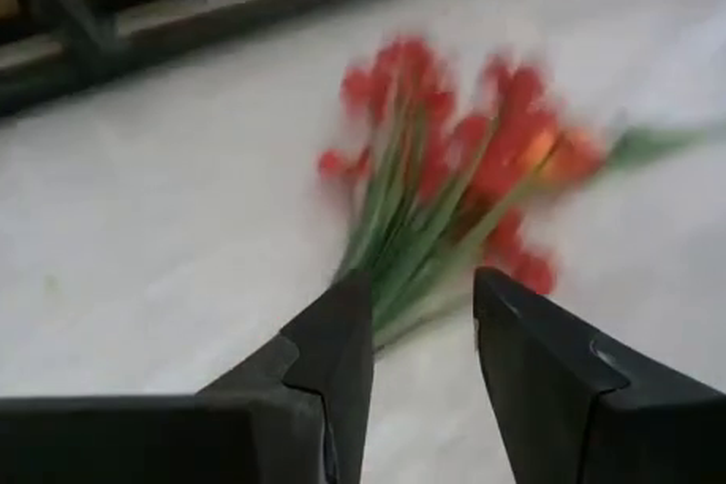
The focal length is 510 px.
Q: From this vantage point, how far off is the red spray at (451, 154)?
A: 27.7 cm or so.
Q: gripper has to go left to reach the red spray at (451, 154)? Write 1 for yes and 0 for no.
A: 0
